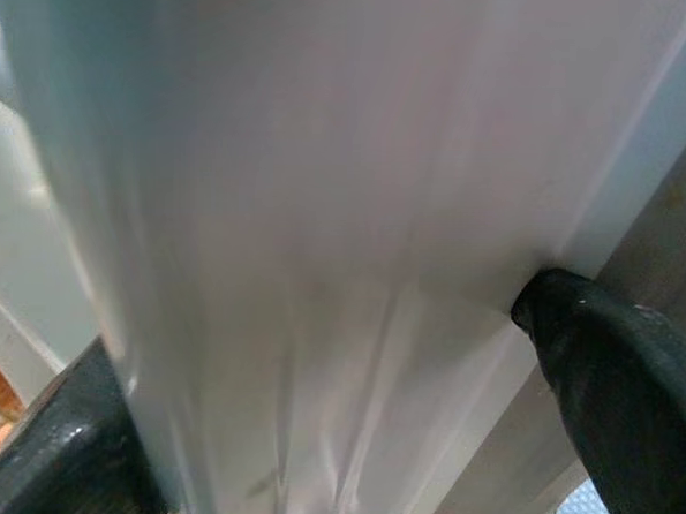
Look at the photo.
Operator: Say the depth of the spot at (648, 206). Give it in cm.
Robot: 8.1 cm from the camera.
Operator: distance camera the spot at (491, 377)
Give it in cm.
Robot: The spot at (491, 377) sits about 11.2 cm away.
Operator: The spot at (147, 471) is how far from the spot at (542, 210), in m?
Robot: Somewhere around 0.076 m.
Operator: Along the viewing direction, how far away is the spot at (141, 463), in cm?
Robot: The camera is 6.4 cm from the spot at (141, 463).
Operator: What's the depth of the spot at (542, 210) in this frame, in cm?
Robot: I'd say 8.3 cm.
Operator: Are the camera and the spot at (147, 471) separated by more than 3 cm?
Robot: yes
